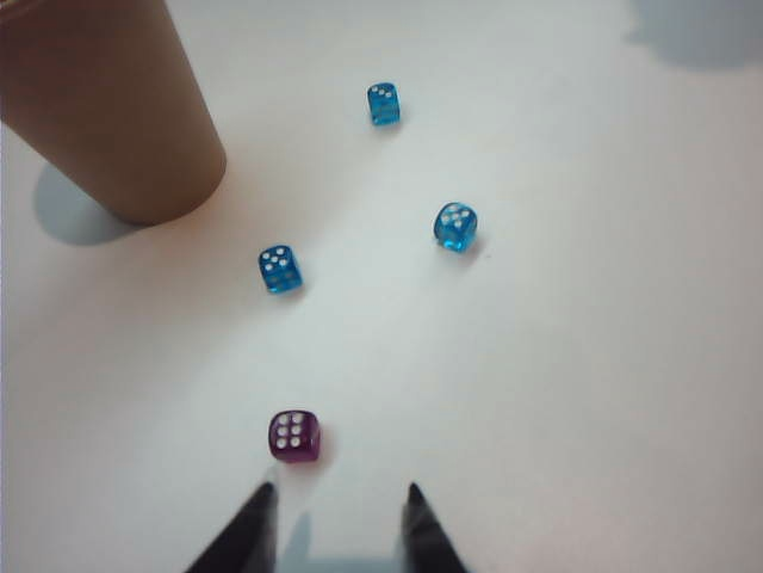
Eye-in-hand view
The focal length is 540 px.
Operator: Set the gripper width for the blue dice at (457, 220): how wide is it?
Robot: 1.4 centimetres
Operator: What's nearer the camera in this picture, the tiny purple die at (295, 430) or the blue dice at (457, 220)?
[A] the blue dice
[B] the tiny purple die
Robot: B
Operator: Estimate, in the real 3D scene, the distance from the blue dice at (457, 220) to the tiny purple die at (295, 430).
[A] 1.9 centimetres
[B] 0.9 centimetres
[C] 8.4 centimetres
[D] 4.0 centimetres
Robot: C
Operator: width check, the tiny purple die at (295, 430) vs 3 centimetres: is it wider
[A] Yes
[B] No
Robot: B
